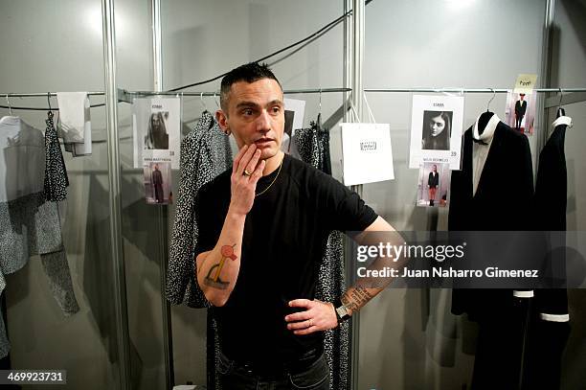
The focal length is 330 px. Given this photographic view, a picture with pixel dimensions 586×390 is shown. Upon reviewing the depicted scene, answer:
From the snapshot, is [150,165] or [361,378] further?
[361,378]

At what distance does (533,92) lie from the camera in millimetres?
1203

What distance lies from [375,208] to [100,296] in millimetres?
1363

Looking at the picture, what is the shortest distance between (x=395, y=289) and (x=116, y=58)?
5.01ft

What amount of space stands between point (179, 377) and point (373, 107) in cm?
156

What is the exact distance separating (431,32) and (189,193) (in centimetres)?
123

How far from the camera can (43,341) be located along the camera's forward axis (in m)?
1.49

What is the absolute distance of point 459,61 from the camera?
146 cm

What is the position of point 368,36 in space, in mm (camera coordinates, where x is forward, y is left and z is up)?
(1428, -325, 683)

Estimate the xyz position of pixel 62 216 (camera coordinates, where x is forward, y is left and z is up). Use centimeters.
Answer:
(137, 95, -9)

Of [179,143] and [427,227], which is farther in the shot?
[427,227]

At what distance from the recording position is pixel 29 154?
119 centimetres

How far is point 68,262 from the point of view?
1.50 metres

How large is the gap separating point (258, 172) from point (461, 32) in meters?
1.28

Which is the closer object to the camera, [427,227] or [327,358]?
[327,358]

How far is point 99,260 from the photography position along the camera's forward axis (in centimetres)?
154

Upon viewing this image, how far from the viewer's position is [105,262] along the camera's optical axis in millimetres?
1554

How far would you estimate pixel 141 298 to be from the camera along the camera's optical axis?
157 cm

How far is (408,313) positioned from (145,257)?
1272 mm

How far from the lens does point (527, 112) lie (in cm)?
122

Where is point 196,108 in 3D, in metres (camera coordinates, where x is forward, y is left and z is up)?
(1.48, 0.43, 0.39)
